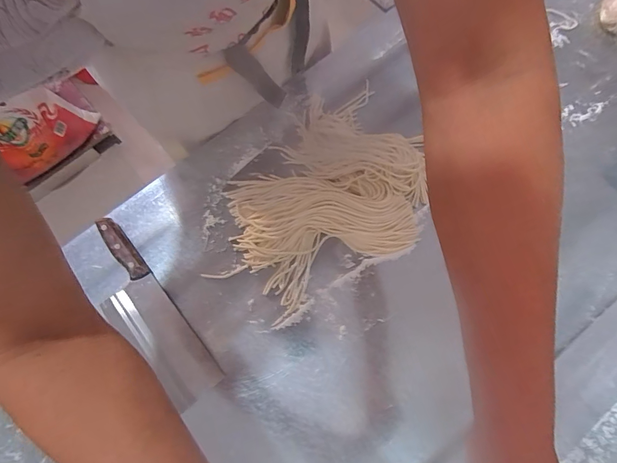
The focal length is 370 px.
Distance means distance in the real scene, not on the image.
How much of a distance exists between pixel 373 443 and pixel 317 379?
0.12 metres

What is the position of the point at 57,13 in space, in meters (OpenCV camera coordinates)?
(-0.149, -0.129, 0.220)

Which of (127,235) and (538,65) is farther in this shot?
(127,235)

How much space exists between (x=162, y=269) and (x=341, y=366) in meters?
0.32

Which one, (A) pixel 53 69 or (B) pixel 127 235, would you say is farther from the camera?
(B) pixel 127 235

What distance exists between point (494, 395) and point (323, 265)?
360 mm

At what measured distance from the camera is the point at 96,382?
0.960ft

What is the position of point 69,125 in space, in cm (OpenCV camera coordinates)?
(-94.7, -42.0, 147.1)

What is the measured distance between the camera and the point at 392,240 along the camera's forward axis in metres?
0.59

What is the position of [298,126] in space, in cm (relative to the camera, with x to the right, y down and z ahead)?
(-1.7, -19.1, 67.1)

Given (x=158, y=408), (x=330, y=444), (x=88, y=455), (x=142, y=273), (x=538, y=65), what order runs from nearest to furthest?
(x=538, y=65)
(x=88, y=455)
(x=158, y=408)
(x=330, y=444)
(x=142, y=273)

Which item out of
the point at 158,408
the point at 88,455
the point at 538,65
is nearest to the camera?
the point at 538,65

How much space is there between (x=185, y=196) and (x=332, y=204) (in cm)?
26.1

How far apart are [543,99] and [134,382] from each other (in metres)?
0.37

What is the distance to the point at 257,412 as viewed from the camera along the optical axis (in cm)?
53.9

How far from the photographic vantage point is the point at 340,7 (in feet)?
6.10

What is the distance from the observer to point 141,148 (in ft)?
5.64

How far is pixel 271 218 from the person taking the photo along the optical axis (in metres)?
0.60

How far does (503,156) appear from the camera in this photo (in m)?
0.24

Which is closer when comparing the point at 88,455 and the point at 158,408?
the point at 88,455

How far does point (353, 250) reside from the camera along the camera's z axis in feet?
1.97

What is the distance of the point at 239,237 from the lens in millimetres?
610

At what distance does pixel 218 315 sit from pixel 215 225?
14.8cm
